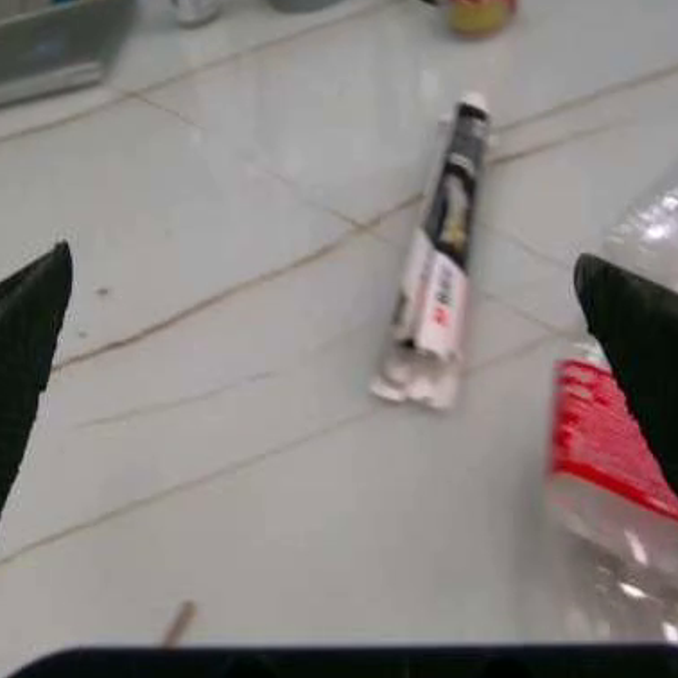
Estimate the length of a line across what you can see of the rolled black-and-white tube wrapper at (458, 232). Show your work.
Real span ≈ 17.3 cm
Edges: (410, 400), (491, 120)
Span in the image = √((491 - 410)² + (400 - 120)²) = 291 px
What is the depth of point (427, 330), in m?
0.279
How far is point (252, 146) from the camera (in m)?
0.470
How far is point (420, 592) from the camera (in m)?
0.223
